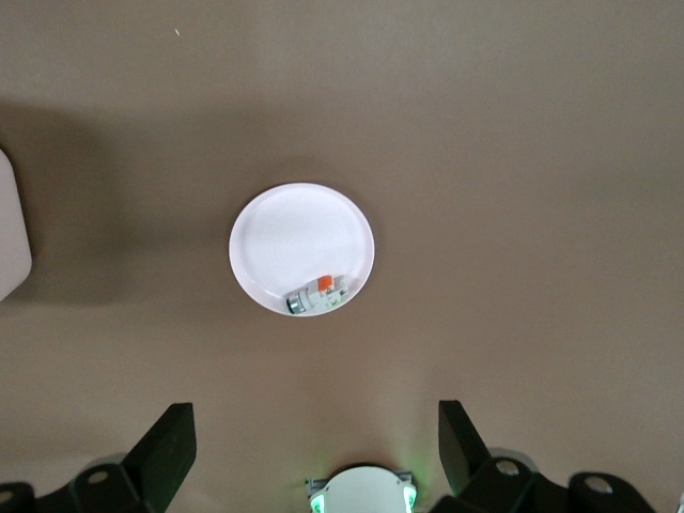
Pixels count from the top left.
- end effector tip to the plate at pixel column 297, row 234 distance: 38 cm
